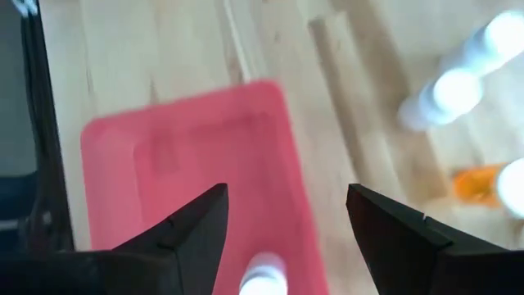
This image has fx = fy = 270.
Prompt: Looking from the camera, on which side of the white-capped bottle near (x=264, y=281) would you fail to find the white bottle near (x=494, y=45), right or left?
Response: left

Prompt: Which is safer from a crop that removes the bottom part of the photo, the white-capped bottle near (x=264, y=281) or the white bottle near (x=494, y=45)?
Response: the white bottle

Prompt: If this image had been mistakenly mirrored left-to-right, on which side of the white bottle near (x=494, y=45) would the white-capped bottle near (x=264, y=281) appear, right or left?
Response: right

